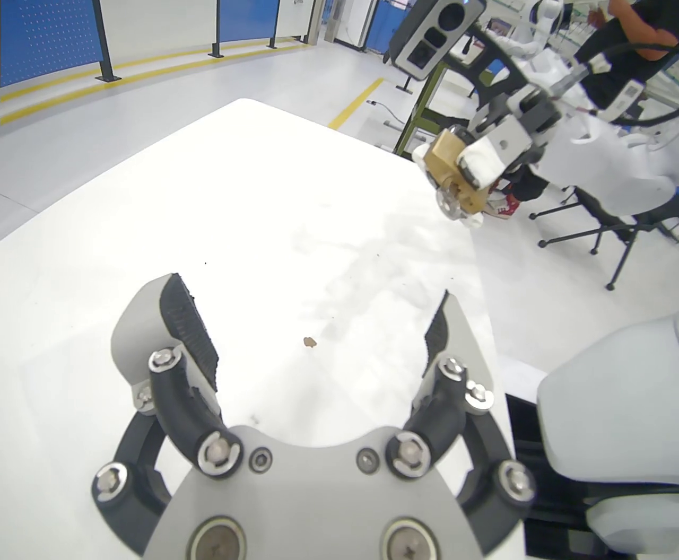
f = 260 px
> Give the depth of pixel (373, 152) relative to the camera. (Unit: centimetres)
About 60.8 cm.
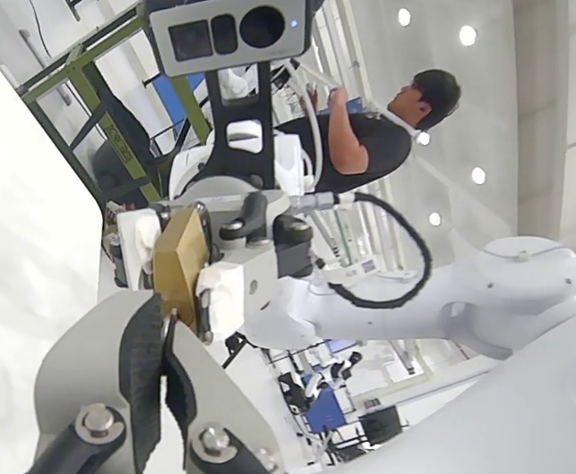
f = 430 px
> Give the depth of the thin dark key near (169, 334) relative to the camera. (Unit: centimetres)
About 11.5 cm.
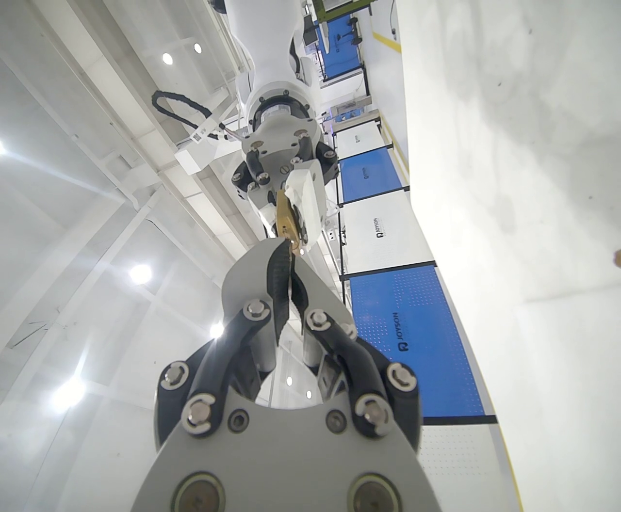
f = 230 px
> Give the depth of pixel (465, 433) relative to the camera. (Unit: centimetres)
About 155.9 cm.
